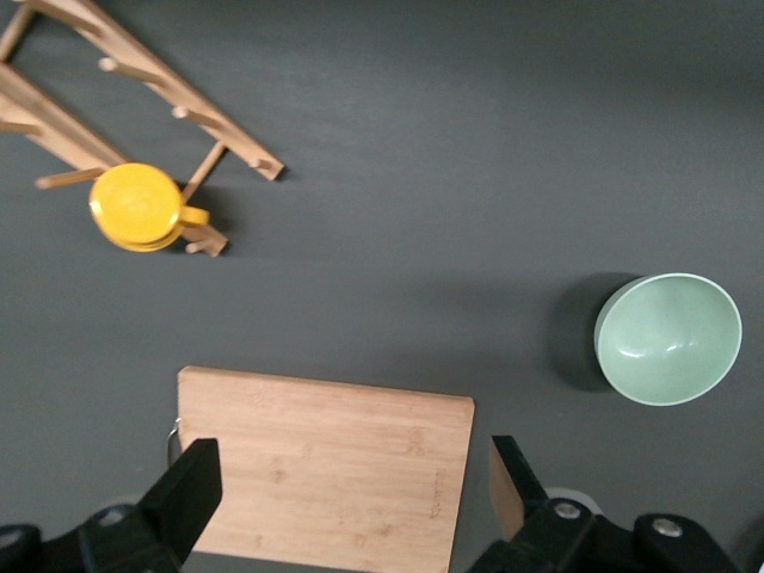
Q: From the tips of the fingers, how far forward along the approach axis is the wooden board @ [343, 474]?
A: around 35.8 centimetres
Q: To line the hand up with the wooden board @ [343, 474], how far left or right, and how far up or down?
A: 4.0 centimetres to the left / 18.3 centimetres down
